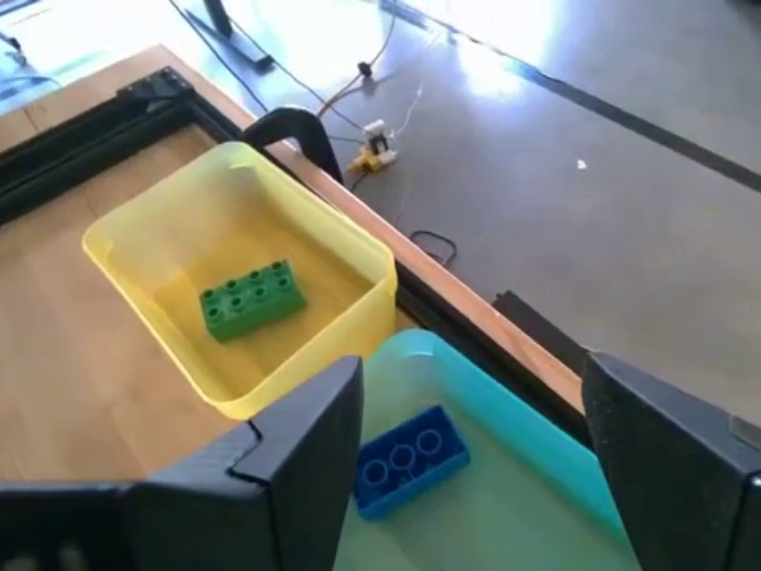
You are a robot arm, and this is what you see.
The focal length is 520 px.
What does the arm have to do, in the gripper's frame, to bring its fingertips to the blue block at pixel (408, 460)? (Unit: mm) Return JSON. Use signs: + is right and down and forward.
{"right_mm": -23, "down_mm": 128, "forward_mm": 129}
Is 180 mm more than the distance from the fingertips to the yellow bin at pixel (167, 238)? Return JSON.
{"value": false}
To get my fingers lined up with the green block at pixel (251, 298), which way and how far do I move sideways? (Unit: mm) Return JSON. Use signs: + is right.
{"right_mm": -133}
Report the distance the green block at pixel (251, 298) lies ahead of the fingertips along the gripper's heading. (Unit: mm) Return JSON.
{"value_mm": 227}
